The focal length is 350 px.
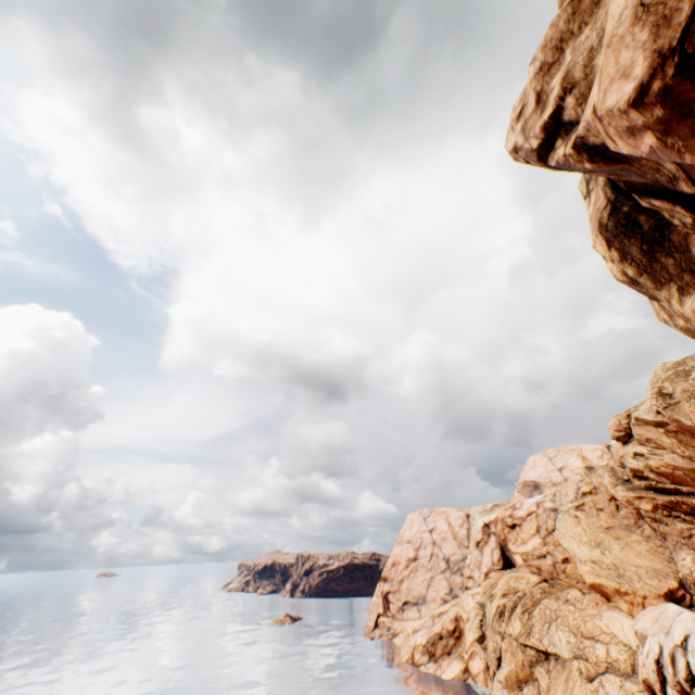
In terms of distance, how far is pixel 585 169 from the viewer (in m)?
6.35

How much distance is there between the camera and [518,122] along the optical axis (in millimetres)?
8062

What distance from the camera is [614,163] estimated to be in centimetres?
586

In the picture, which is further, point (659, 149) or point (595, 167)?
point (595, 167)

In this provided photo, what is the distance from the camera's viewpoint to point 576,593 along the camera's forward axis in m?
46.1

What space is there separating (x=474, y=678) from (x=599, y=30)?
76811 mm

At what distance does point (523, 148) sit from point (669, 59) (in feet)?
15.9

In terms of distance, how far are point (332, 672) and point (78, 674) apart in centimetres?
4735

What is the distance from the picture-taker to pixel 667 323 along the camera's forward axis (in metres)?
7.95

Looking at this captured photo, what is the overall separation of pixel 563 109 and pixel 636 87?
3.35m

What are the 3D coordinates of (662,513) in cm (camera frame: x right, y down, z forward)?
(3146, 1652, 3466)

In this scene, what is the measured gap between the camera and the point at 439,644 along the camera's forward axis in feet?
203

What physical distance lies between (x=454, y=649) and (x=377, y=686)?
15214 mm

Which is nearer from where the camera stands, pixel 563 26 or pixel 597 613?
pixel 563 26

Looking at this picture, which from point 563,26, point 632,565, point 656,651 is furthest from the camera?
point 632,565

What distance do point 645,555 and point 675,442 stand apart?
1643cm

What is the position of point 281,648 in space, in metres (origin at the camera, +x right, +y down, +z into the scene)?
(-14.20, 65.15, 75.12)

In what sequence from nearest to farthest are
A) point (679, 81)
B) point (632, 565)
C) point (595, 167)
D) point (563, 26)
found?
point (679, 81), point (595, 167), point (563, 26), point (632, 565)

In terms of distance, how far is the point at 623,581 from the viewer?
1582 inches

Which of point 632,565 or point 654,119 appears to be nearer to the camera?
point 654,119

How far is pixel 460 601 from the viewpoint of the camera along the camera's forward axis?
6719cm

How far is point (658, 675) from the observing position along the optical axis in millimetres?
30406

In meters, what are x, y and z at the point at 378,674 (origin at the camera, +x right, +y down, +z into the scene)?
(5.26, 55.62, 59.03)
